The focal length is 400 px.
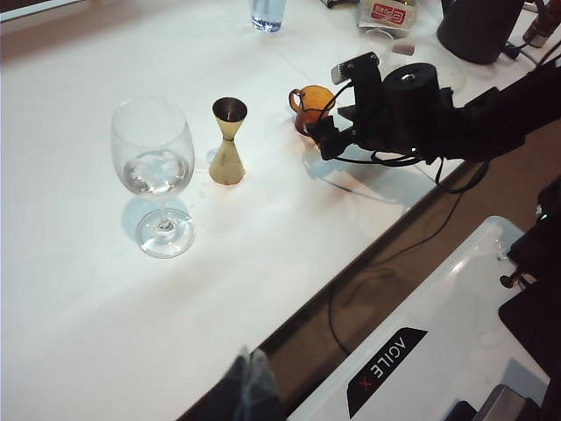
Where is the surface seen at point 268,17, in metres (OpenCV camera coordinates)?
(-0.038, -0.381, 0.786)

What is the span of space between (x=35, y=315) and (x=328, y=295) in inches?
43.40

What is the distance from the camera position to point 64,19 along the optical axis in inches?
28.46

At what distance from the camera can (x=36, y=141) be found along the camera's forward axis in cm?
57.1

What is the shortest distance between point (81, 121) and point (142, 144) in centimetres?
26.3

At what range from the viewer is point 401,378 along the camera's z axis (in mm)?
493

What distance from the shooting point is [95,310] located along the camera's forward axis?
1.510 feet

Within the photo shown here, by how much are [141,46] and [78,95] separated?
0.158 metres

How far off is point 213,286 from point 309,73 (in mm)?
461

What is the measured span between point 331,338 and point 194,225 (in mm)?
955

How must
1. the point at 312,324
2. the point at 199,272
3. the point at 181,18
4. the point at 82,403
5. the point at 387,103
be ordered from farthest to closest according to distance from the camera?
the point at 312,324 > the point at 181,18 > the point at 199,272 > the point at 387,103 > the point at 82,403

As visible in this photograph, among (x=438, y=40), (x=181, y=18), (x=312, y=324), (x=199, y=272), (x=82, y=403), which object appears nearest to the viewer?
(x=82, y=403)

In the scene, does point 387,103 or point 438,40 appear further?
point 438,40

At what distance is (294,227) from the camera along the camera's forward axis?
0.565m

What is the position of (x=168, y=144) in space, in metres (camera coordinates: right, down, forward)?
(-0.105, -0.059, 0.352)

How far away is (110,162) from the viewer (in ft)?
1.879

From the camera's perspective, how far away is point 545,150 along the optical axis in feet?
6.787

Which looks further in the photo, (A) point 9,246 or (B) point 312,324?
(B) point 312,324

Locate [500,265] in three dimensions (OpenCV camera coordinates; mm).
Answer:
(327, 82, 614)

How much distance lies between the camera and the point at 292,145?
0.651 m

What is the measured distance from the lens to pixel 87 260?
49.0 cm

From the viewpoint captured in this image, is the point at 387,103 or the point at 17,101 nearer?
the point at 387,103

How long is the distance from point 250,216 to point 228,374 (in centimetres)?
21.1
